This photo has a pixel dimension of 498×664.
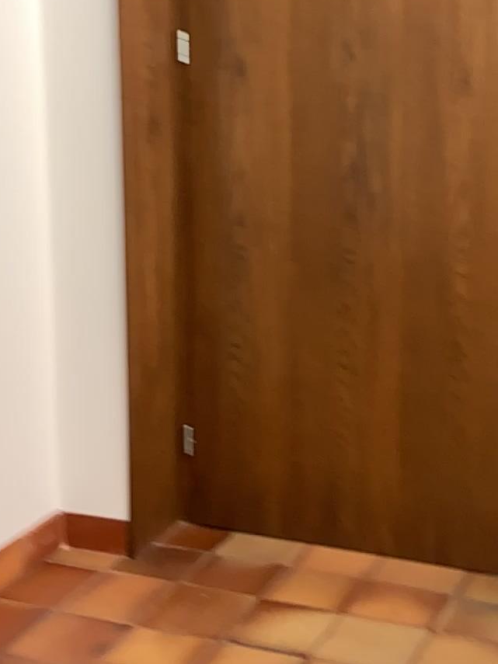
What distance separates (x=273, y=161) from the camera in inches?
142

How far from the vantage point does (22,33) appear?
3542 mm

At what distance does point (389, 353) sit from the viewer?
3.59 m

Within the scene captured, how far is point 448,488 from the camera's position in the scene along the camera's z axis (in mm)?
3626

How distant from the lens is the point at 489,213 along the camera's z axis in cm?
336

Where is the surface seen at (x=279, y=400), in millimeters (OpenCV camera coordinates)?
(93, 205, 3785)

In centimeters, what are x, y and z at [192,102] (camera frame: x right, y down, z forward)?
(-17, -68, 366)

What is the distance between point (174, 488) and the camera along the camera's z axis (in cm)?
399

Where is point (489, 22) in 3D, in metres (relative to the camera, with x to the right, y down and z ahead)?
(0.65, -0.83, 3.23)

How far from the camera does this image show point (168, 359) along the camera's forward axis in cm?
385

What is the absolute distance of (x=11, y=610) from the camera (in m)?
3.47

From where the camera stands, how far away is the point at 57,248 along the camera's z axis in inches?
145
